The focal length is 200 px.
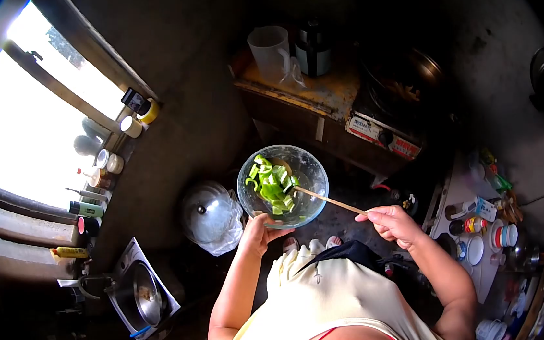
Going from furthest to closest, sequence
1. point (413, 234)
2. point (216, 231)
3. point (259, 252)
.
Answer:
point (216, 231) > point (259, 252) > point (413, 234)

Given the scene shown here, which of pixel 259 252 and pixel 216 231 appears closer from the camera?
pixel 259 252

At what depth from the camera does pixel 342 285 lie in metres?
0.28

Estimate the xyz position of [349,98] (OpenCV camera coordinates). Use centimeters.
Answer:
(31.2, -29.4, 72.7)

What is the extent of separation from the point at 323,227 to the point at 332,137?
2.389 ft

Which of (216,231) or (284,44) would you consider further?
(216,231)

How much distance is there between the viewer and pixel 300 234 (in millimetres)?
1498

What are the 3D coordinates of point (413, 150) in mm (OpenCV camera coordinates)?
(474, -70, 547)

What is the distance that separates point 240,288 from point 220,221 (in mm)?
670

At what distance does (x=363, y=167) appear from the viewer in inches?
39.77

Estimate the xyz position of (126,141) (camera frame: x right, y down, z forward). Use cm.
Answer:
(-66.4, -13.6, 72.2)

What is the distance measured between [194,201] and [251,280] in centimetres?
84.8

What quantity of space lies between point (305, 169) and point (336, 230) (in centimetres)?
94.5

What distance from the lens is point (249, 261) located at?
1.236ft

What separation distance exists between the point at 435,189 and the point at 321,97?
3.204 feet

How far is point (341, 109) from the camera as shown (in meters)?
0.72

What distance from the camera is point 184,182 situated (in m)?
1.24

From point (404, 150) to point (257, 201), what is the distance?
516 millimetres

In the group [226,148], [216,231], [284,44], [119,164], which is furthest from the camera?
[226,148]

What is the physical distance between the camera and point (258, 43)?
63.3 cm

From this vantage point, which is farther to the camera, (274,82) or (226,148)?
(226,148)

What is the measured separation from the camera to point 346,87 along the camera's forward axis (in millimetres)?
744

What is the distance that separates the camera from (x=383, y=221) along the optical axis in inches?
13.31
